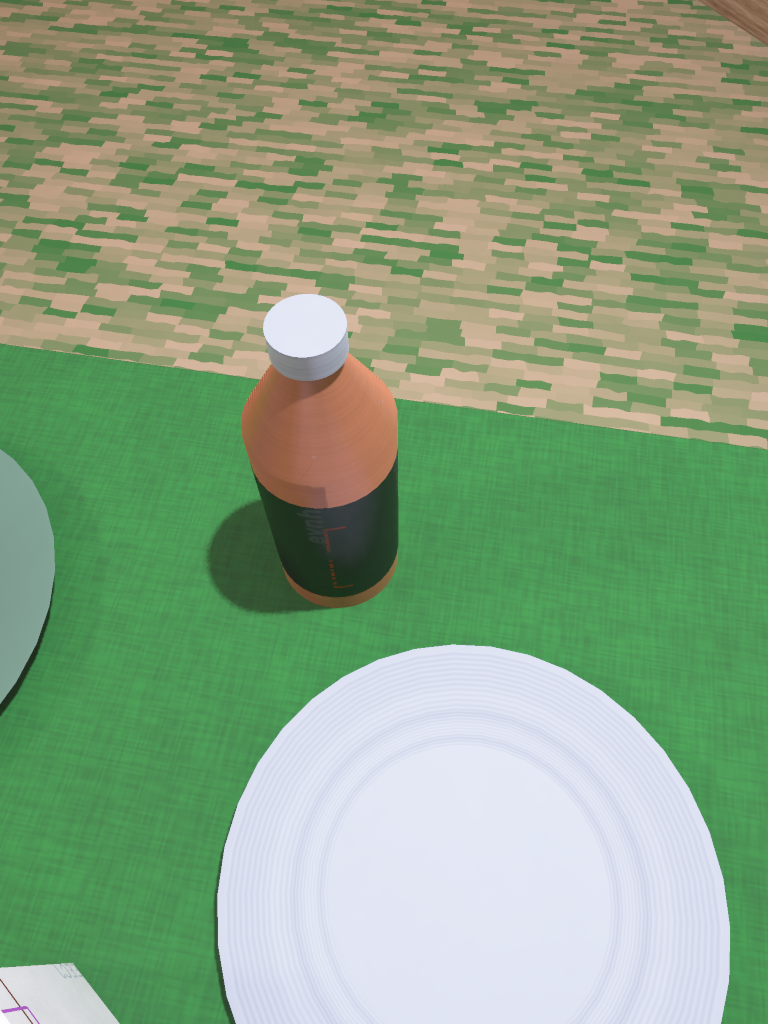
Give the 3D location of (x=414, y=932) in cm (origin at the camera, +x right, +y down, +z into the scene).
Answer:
(1.4, 18.7, 34.5)

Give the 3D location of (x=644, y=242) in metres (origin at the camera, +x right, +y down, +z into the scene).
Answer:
(0.625, -0.647, 1.860)

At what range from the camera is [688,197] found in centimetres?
193.4

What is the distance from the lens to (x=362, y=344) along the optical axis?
1.72 meters

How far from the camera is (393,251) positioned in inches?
73.25

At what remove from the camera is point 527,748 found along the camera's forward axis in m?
0.38

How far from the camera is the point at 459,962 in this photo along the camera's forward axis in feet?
1.11

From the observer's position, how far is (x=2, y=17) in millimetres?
2378

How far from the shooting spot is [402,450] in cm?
47.4

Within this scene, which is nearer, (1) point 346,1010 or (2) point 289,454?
(2) point 289,454

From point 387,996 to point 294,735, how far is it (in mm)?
118

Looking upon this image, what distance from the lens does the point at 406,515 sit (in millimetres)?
452

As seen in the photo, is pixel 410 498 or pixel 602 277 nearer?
pixel 410 498

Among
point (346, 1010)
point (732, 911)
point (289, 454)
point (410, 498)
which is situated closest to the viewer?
point (289, 454)

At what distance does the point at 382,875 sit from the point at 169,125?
7.259 feet

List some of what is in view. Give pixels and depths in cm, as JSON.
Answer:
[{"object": "plate", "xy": [470, 858], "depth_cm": 35.9}]

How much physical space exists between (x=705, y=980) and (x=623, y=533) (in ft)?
0.72

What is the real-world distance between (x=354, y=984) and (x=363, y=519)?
20.2 centimetres
